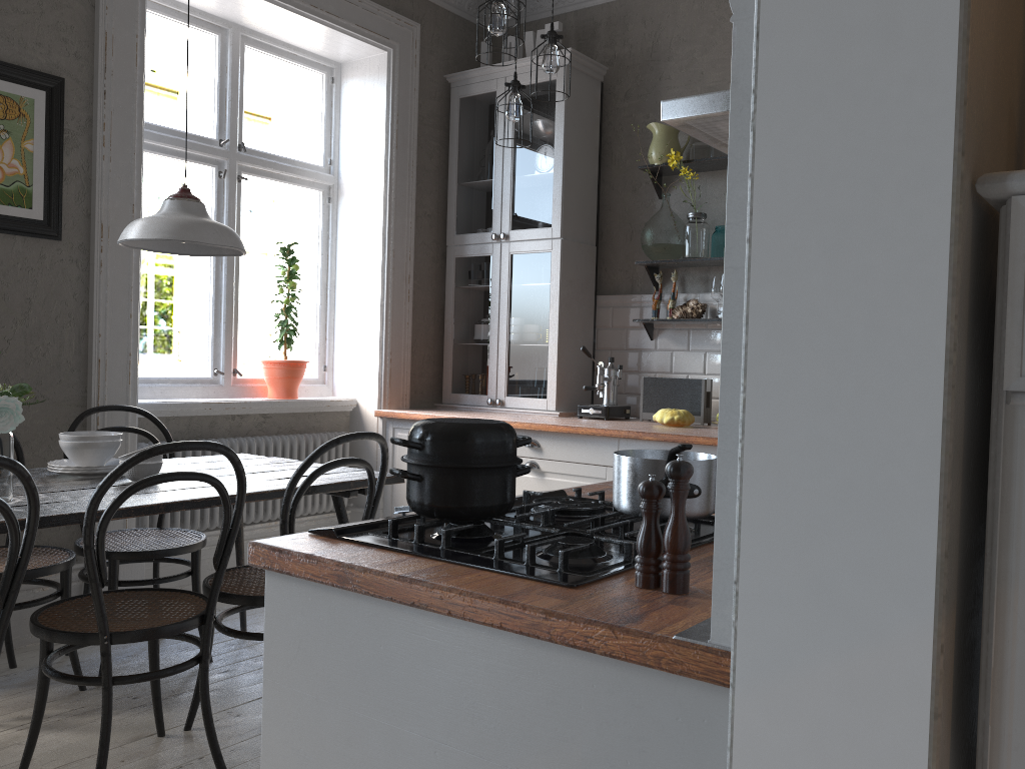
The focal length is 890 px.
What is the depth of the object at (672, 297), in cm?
456.3
